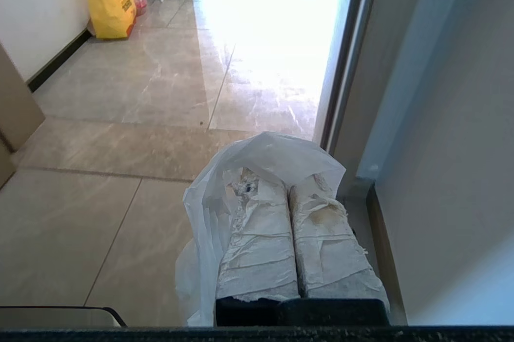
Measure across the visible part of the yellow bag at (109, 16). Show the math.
Actual size ≈ 23.3 cm
Opposite edges: (89, 16), (136, 16)
Apparent size = 136 - 89 = 47 px
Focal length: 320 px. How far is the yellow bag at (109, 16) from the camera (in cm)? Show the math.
Distance from the camera = focal length * actual size / apparent size = 320 * 23.3 / 47 = 158.6 cm
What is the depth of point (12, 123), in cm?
102.7
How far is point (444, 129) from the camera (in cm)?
56.8
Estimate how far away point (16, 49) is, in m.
1.23
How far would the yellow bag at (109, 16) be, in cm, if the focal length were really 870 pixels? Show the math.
Distance from the camera = focal length * actual size / apparent size = 870 * 23.3 / 47 = 431.3 cm
